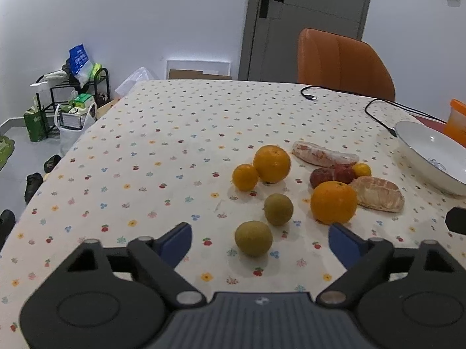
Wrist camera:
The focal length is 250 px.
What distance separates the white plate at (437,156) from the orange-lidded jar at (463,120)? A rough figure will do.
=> 8 inches
